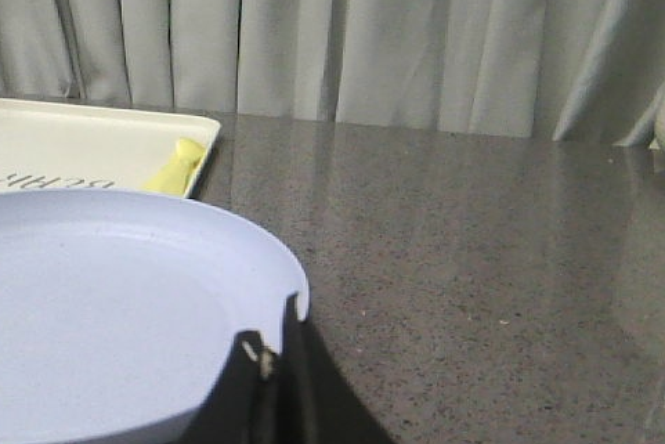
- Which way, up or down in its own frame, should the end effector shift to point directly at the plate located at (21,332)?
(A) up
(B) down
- B
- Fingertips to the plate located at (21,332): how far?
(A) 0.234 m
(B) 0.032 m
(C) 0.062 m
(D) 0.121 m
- A
